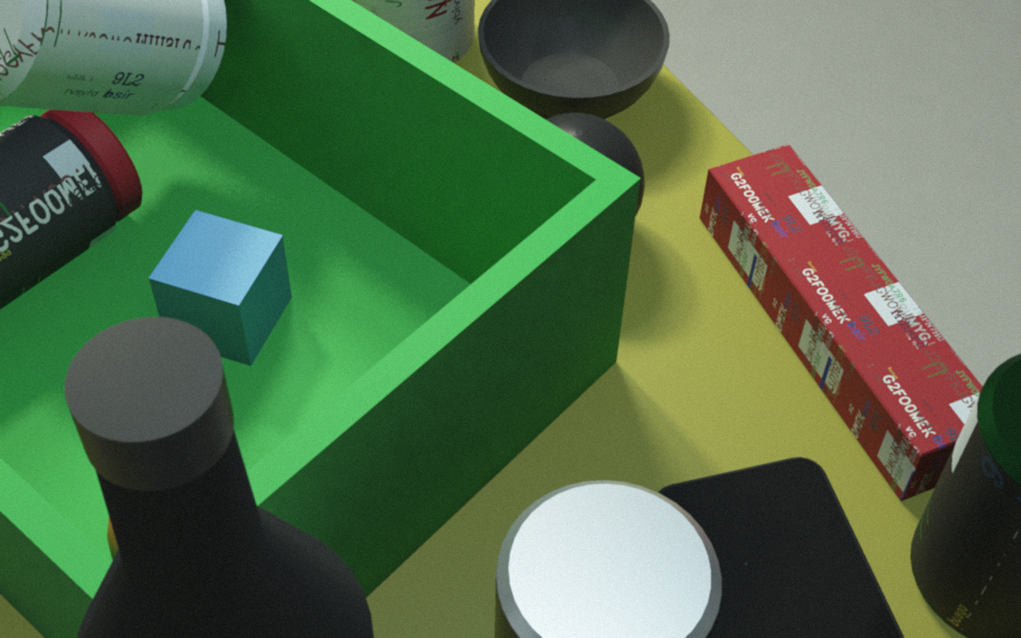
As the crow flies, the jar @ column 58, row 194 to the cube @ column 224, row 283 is 8.9 cm.
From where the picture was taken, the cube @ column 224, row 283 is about 62.3 cm away.
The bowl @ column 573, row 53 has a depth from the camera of 78.7 cm.
